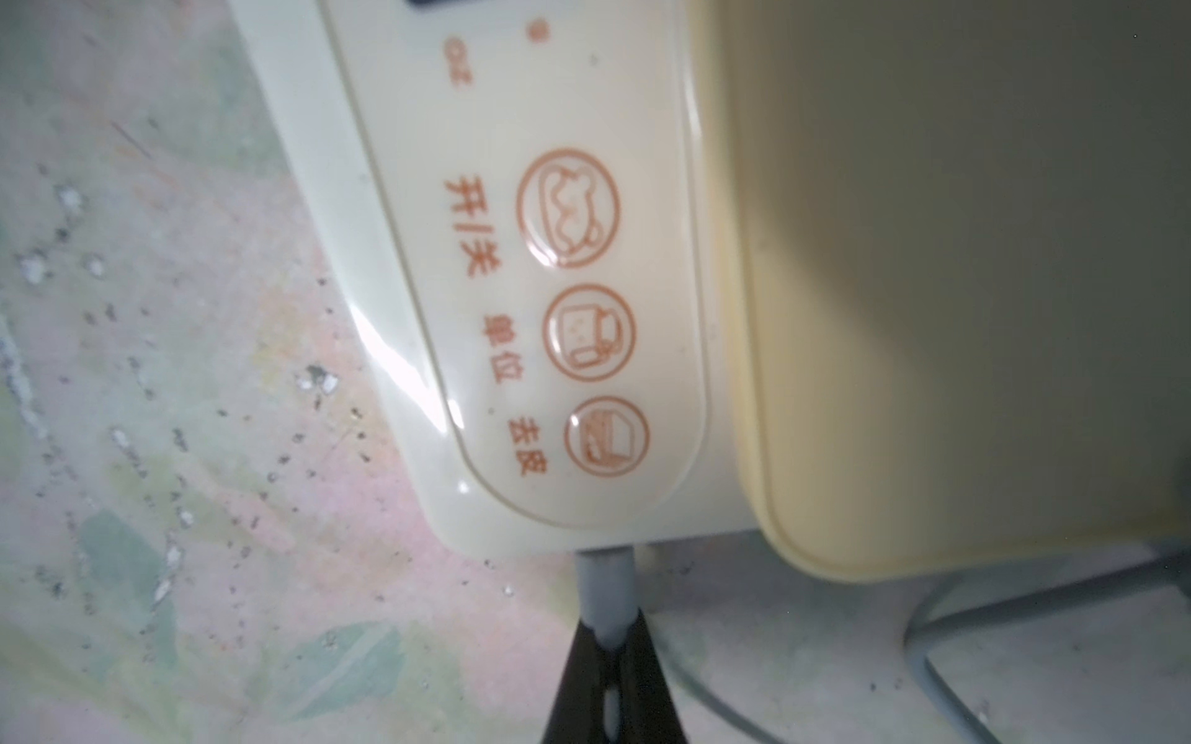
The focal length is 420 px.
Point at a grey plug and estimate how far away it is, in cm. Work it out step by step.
Pixel: (602, 580)
Edges: (578, 602), (637, 597)
Apparent span = √((637 - 578)² + (602 - 597)²) = 59 px
Physical span ≈ 1.2 cm
Distance = focal length · physical span / apparent span = 420 · 1.2 / 59 = 8.5 cm
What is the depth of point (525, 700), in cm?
11.3
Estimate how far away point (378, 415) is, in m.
0.084
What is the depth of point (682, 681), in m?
0.108
